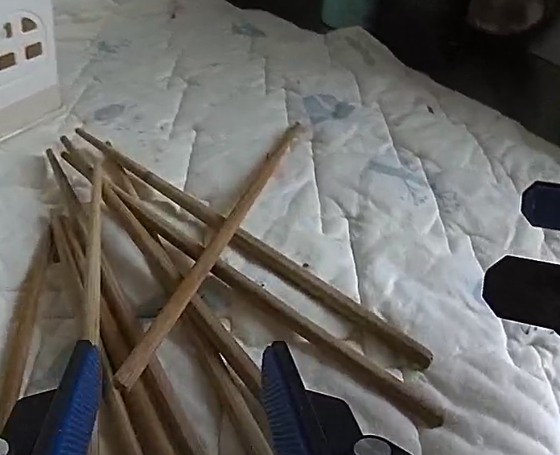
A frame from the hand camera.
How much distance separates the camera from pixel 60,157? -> 27.6 cm
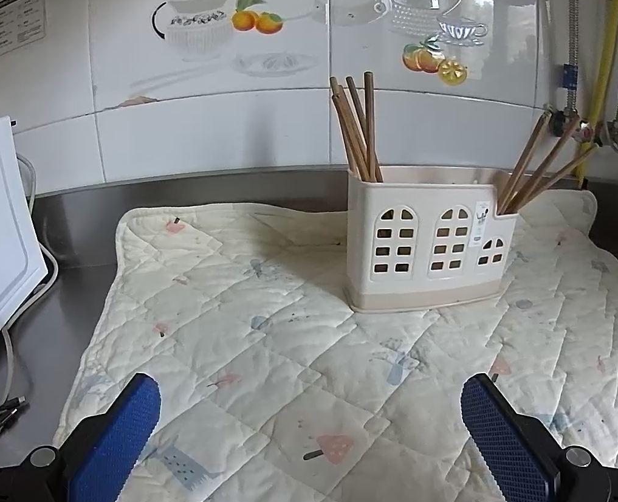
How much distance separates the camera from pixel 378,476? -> 22.2 cm
